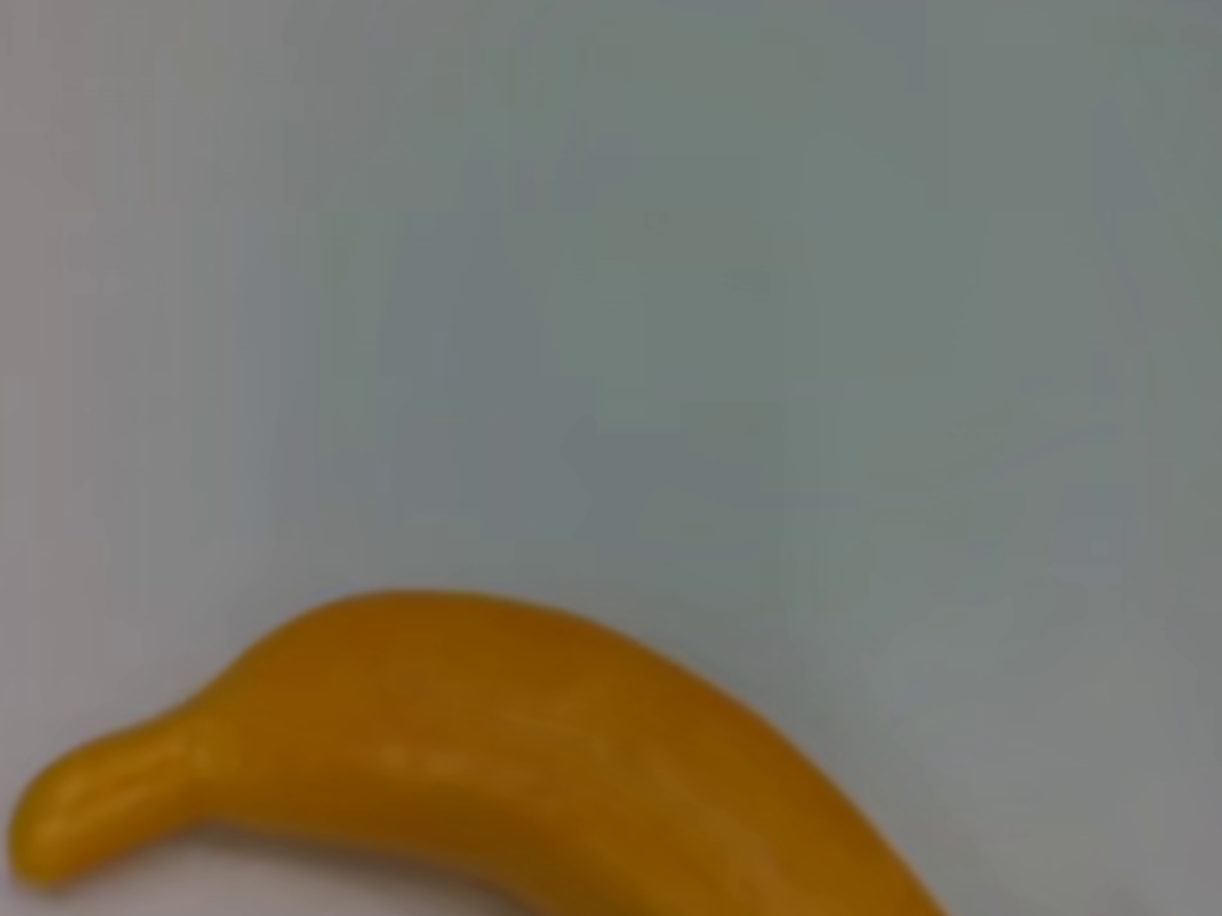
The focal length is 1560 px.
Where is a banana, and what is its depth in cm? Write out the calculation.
Position in the image: (508, 744)
Opposite edges: (489, 881), (523, 603)
Size in the image = √((523 − 489)² + (881 − 603)²) = 280 px
Physical size ≈ 3.8 cm
Distance from the camera = focal length × physical size / size in the image = 1560 × 3.8 / 280 = 21.2 cm
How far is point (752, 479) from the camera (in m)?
0.277
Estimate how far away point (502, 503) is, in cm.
26.6
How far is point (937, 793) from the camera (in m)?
0.239
